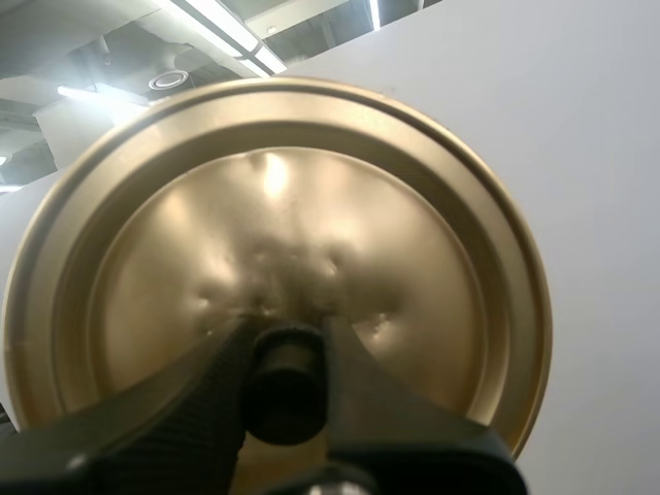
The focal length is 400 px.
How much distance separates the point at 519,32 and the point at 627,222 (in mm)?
166

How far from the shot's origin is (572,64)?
11.22 inches

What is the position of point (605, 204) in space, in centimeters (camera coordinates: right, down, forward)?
(20.8, -3.2, 30.8)

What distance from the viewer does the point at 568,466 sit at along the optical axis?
0.355m

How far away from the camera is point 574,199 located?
12.23 inches

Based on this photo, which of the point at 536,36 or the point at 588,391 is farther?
the point at 588,391

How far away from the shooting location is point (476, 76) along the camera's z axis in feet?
0.946

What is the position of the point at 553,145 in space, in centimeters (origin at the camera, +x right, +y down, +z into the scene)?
(16.4, -7.6, 30.2)

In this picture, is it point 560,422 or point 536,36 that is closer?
point 536,36

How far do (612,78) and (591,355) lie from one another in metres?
0.217

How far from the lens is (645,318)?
31.9cm

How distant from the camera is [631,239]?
0.310 meters

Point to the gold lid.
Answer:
[413, 259]

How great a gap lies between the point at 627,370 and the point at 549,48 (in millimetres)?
264

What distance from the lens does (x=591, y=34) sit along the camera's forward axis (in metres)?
0.279

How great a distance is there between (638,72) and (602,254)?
0.442 feet

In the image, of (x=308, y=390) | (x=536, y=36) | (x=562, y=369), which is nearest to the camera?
(x=308, y=390)

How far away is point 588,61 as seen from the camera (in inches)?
11.20
